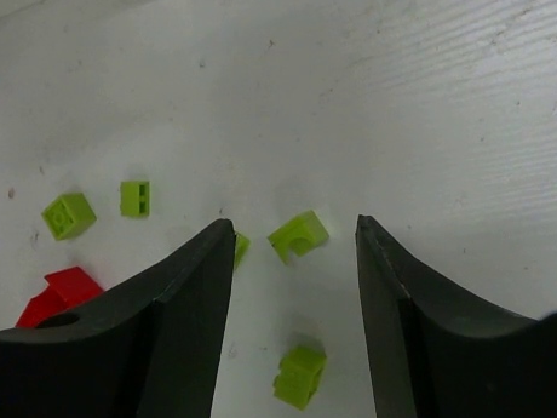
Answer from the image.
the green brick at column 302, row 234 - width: 2.0cm
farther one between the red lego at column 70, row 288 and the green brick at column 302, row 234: the red lego
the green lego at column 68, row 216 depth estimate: 22.0cm
